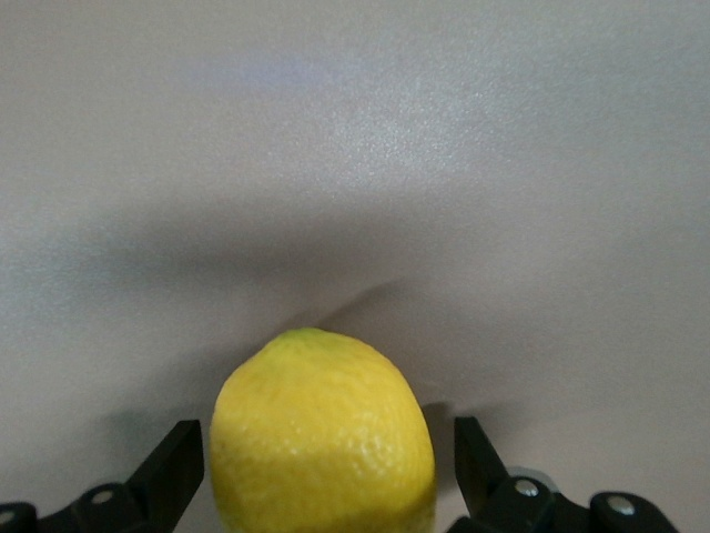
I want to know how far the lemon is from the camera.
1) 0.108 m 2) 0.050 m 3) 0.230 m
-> 1
